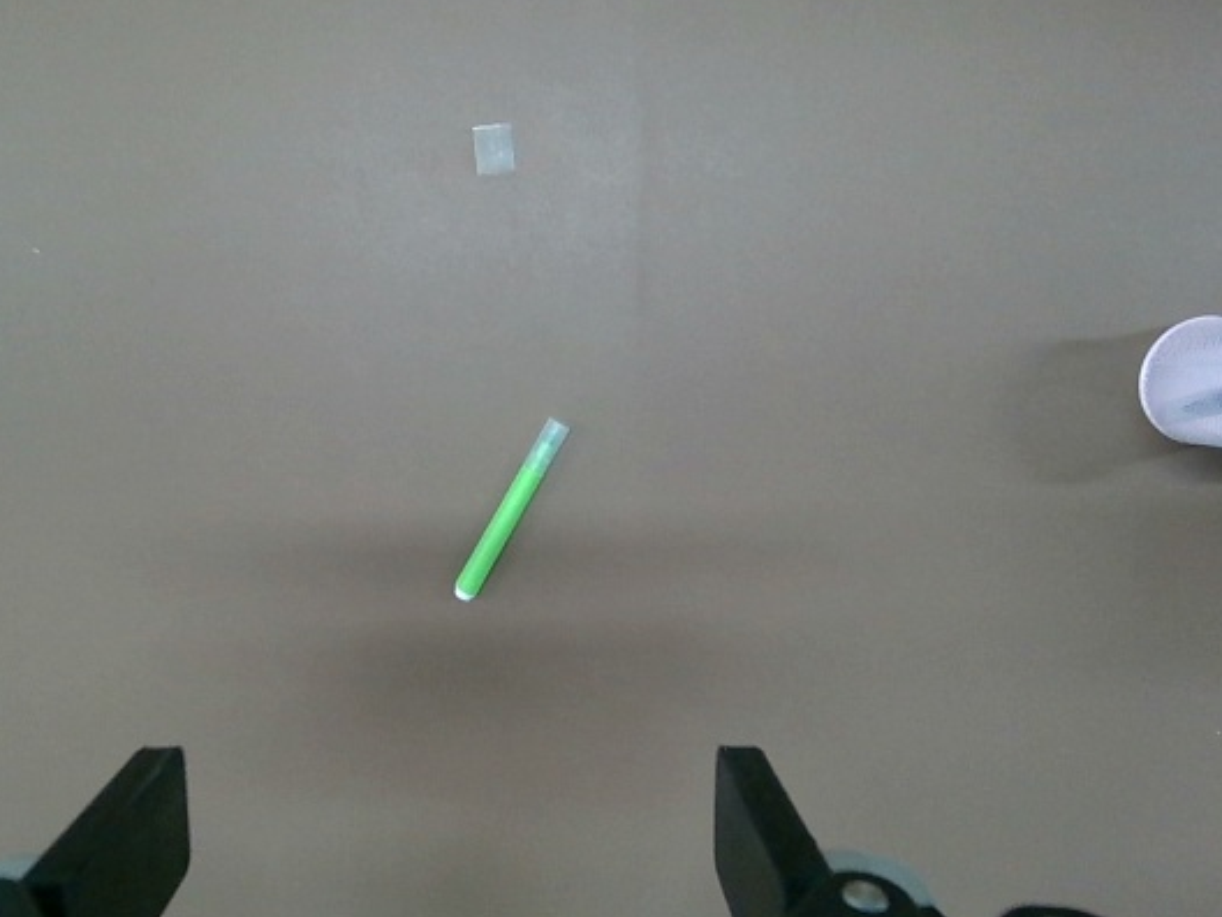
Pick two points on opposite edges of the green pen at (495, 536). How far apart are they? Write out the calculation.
Actual size ≈ 13.4 cm
Edge pixels: (460, 599), (560, 421)
Apparent size = √((560 − 460)² + (599 − 421)²) = 204 px
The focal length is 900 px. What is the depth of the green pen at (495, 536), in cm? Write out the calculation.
Distance from the camera = focal length × actual size ÷ apparent size = 900 × 13.4 ÷ 204 = 59.1 cm
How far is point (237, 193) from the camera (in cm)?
56.8
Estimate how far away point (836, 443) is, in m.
0.58
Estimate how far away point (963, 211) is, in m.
0.56
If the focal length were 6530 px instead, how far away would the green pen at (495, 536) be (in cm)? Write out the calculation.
Distance from the camera = focal length × actual size ÷ apparent size = 6530 × 13.4 ÷ 204 = 428.9 cm
